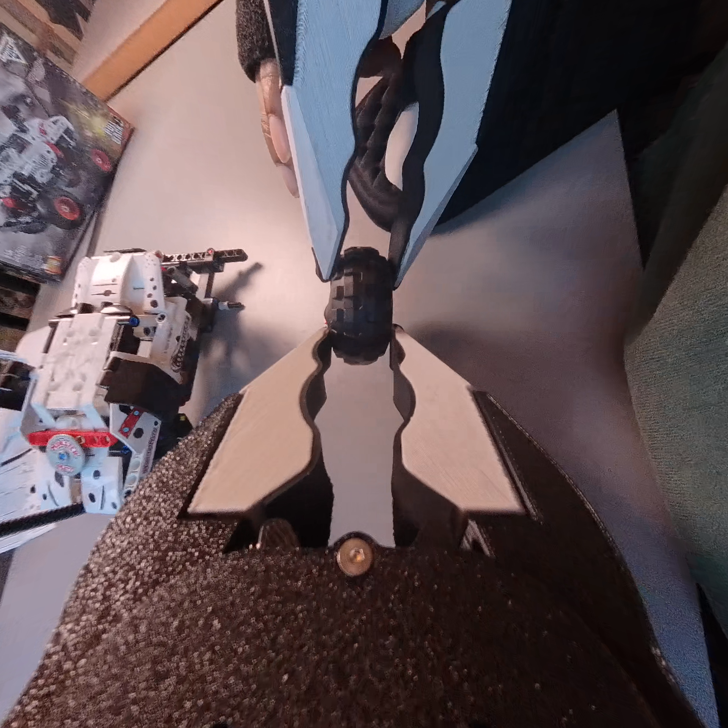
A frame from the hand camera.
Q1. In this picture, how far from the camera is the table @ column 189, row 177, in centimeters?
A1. 35.4

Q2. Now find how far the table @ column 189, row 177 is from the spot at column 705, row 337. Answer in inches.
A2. 17.8

